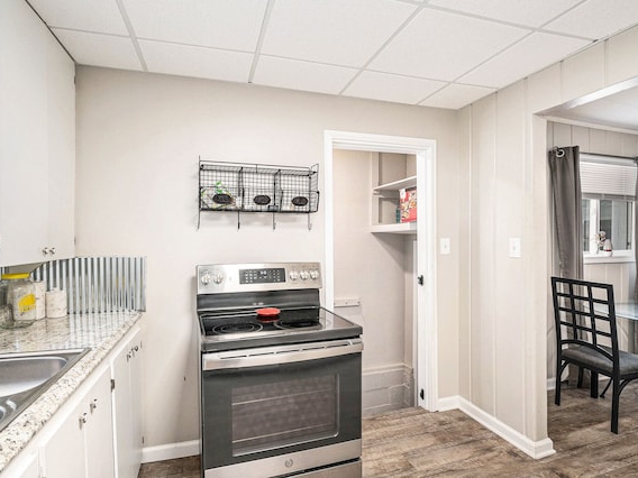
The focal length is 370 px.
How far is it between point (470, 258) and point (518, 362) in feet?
2.51

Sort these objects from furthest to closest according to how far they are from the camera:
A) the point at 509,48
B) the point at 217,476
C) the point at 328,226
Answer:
the point at 328,226, the point at 509,48, the point at 217,476

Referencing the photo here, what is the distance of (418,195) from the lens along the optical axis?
2.86 metres

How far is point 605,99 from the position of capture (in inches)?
109

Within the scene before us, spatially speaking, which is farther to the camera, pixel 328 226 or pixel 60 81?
pixel 328 226

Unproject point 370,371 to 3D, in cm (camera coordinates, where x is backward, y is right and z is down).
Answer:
(-352, 48, 125)

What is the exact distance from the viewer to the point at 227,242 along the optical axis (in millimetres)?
2301

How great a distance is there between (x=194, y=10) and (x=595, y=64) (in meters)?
1.96

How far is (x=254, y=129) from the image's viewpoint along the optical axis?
92.7 inches

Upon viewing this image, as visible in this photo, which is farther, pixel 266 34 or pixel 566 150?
pixel 566 150

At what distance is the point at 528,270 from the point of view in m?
2.28

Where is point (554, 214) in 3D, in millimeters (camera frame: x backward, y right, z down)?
(-3258, 2019, -207)

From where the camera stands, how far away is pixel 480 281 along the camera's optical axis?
2.66m

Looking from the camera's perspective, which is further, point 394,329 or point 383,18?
point 394,329

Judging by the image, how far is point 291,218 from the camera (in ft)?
8.00

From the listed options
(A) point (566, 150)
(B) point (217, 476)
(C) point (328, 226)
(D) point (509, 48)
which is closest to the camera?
(B) point (217, 476)

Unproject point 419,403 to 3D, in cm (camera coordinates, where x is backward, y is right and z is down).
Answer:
(-291, 78, 128)

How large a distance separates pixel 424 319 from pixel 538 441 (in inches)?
38.6

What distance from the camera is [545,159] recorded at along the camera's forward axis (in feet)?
7.52

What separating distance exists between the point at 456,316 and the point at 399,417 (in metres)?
0.86

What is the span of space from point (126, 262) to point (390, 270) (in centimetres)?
238

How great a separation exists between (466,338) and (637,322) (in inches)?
86.4

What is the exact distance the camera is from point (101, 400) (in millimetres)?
1355
